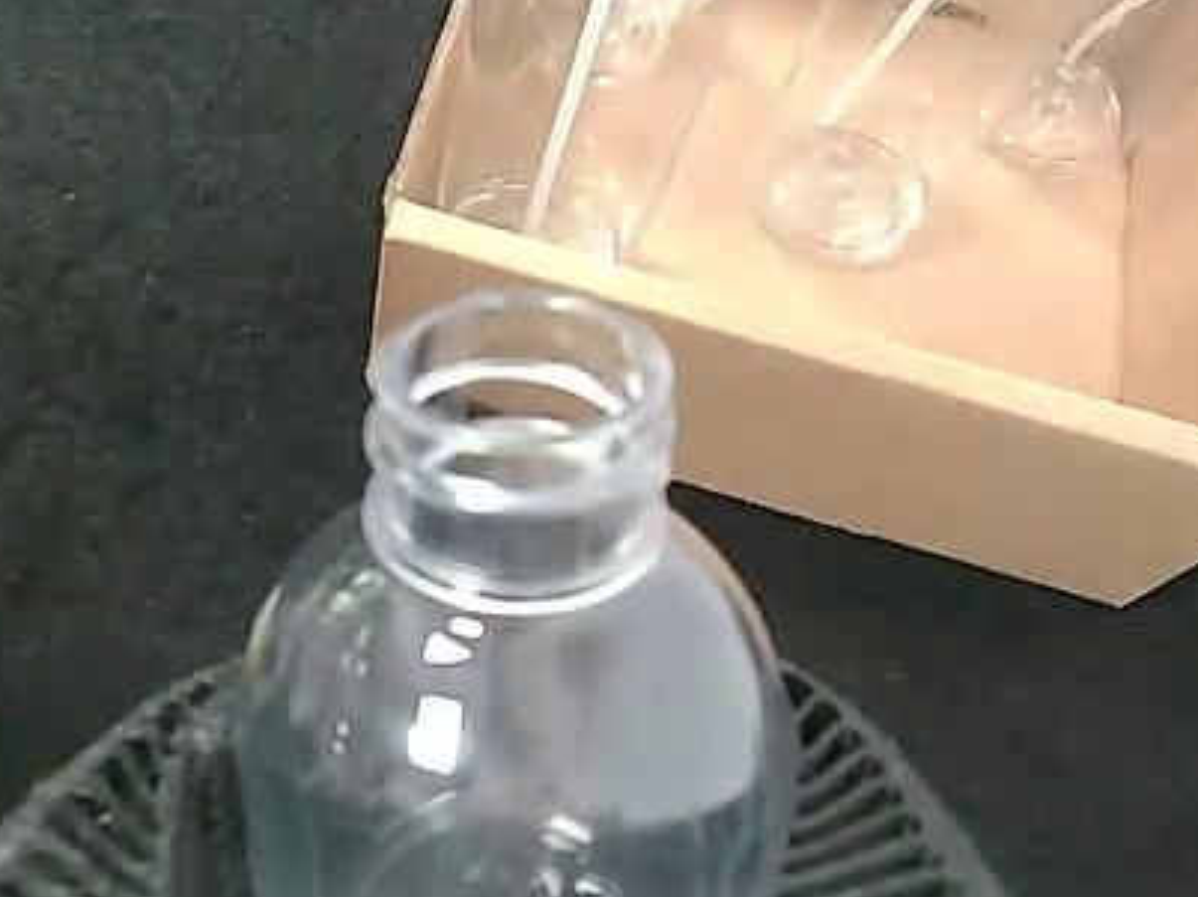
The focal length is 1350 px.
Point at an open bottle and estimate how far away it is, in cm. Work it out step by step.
Position in the image: (514, 874)
Endpoints: (236, 761), (776, 761)
Apparent span = 776 − 236 = 540 px
True span ≈ 4.4 cm
Depth = focal length × true span / apparent span = 1350 × 4.4 / 540 = 11.0 cm
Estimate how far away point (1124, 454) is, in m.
0.220
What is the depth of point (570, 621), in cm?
10.2
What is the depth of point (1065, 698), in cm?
24.7
